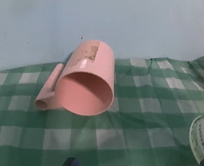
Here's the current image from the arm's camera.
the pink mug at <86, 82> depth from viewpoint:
27 cm
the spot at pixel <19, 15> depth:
25 cm
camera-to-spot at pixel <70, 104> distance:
23 cm
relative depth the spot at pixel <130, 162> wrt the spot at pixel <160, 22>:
-13 cm
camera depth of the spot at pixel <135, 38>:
32 cm
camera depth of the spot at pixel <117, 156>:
18 cm
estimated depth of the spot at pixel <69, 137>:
20 cm
